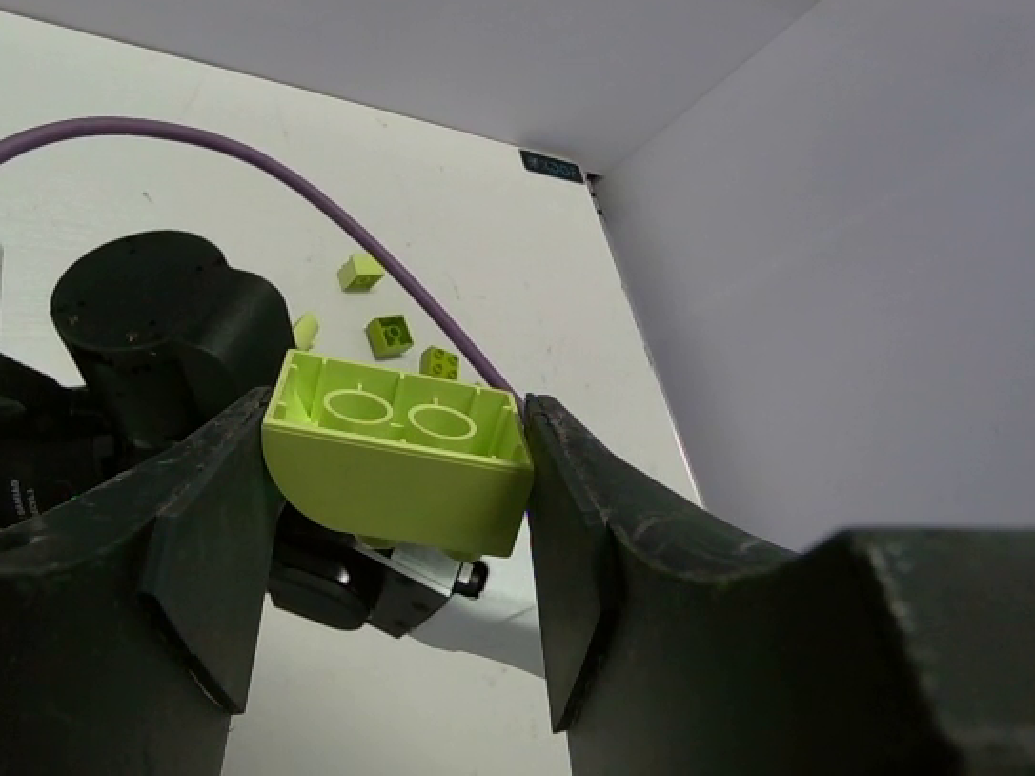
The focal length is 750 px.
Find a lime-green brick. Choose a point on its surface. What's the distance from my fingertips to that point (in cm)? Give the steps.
Where the fingertips would meet: at (404, 410), depth ≈ 14.9 cm
Lime-green brick: at (384, 452), depth ≈ 12.5 cm
Forward = object depth − fingertip depth = 12.5 − 14.9 = -2.4 cm
Right of the fingertips ≈ -0.3 cm
Down from the fingertips ≈ 0.4 cm
Straight-line distance = √(forward² + right² + down²) = √((-2.4)² + (-0.3)² + 0.4²) = 2.5 cm
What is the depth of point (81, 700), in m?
0.062
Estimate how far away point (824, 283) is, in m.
0.815
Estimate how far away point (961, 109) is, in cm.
71.7
